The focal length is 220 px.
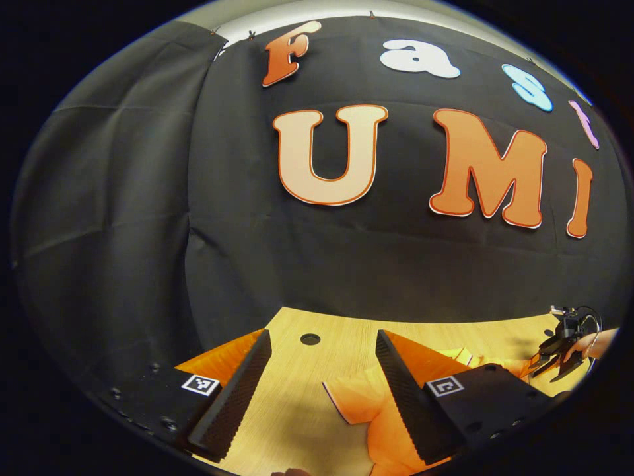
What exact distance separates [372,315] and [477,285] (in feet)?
1.174

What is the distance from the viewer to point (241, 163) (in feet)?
1.974

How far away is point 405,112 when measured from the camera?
427 mm

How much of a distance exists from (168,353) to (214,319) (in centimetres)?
23.8

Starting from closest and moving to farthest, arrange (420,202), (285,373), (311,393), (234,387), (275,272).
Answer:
(234,387) < (311,393) < (285,373) < (420,202) < (275,272)

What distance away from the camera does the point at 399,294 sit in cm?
58.4

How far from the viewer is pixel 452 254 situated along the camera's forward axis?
49.1 centimetres

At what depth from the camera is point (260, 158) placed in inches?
23.79

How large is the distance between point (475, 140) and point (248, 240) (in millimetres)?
732

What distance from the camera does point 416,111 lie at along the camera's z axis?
414 mm

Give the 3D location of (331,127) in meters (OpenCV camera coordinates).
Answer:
(0.039, -0.353, 0.518)

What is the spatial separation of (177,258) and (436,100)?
3.021ft

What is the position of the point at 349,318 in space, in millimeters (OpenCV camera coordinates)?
(105, 298, 633)

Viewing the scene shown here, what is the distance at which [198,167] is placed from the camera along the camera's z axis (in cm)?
57.8

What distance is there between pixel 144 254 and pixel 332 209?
0.562 meters

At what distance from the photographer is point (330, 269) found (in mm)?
623

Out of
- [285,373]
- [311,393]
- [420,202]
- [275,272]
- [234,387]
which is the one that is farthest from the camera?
[275,272]

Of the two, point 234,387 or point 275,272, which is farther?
point 275,272

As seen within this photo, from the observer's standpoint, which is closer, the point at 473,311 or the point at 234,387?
the point at 234,387

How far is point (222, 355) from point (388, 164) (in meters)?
0.544

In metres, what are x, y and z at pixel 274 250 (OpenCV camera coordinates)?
(-0.135, 0.043, 0.656)

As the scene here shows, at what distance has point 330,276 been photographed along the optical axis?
63.0cm
